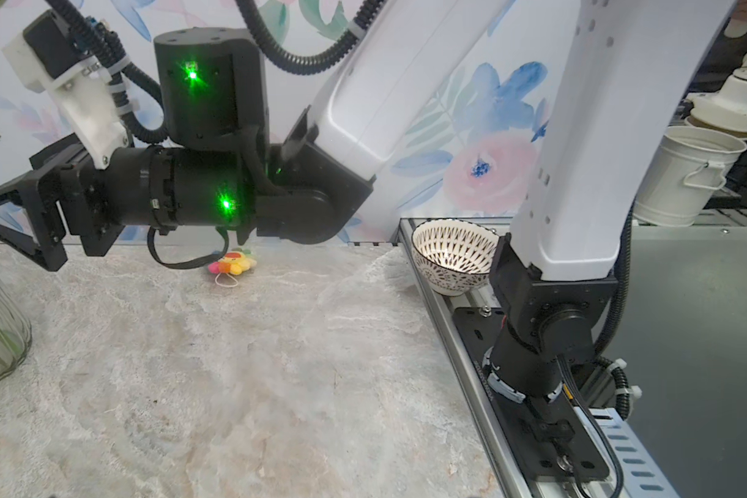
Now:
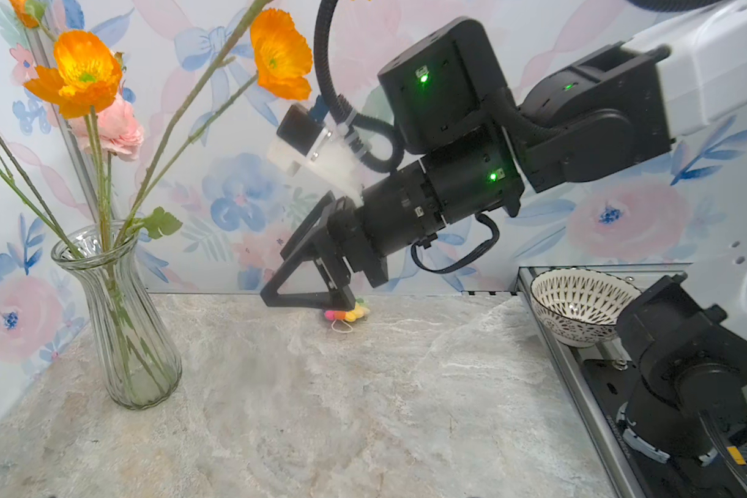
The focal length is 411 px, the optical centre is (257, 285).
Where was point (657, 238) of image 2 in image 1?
[515, 193]
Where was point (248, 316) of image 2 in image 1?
[120, 270]
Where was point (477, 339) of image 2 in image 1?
[361, 290]
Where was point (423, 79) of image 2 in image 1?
moved
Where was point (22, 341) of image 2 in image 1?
out of view
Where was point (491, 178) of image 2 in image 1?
moved
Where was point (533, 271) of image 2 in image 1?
[413, 223]
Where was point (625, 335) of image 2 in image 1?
[495, 283]
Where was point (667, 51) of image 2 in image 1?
moved
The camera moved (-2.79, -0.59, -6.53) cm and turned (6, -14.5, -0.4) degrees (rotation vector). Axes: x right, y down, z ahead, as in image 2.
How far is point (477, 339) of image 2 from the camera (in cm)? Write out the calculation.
Match in image 1: (361, 290)
Lens distortion: small
Without the rotation = (361, 290) rotated by (-6, 14.5, 0.4) degrees = (483, 338)
Parallax in x = 483 - 477 = 6 px, too small to triangulate
Estimated depth ≈ 55.1 cm
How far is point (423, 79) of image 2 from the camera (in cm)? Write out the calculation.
Match in image 1: it moved, so can't triangulate
Estimated depth ≈ 27.0 cm
